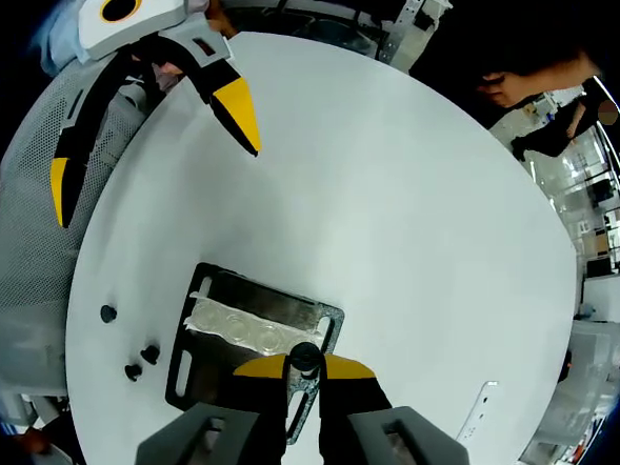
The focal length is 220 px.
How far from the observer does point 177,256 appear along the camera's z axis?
0.589ft

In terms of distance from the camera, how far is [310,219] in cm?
20.6

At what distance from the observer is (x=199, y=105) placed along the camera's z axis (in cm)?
22.1

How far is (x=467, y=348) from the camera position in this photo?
0.200 metres

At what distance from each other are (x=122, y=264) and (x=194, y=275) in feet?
0.297

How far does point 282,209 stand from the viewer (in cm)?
20.4

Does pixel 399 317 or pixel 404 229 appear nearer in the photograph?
pixel 399 317

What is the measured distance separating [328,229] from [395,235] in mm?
70

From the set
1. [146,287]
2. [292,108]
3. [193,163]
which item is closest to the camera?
[146,287]

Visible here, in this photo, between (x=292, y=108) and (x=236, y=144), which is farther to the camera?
(x=292, y=108)

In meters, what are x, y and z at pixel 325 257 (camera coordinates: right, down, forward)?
(0.014, 0.022, 0.200)

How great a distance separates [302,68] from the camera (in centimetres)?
25.9

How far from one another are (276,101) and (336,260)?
0.200 m

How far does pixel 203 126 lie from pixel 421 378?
37.7 cm

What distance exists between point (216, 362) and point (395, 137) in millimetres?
305

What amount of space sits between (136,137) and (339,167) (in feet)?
0.846

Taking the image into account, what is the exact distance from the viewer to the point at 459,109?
0.302 meters

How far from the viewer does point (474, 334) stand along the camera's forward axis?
20.6 cm

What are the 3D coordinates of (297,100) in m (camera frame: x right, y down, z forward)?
(-0.015, -0.164, 0.240)

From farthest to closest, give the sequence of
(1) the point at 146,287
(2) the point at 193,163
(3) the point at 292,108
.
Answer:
(3) the point at 292,108
(2) the point at 193,163
(1) the point at 146,287

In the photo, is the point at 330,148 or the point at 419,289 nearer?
the point at 419,289

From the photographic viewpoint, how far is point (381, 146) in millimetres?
240

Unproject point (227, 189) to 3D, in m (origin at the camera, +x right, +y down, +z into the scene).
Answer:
(-0.079, -0.042, 0.201)
